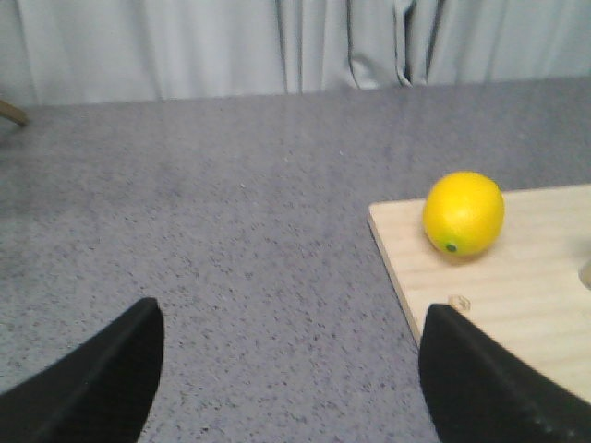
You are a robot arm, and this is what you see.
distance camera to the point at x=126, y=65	67.8 centimeters.
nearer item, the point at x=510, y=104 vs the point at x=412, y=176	The point at x=412, y=176.
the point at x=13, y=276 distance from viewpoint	42.1 centimeters.
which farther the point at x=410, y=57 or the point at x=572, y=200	The point at x=410, y=57.
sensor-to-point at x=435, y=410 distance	10.3 centimeters.
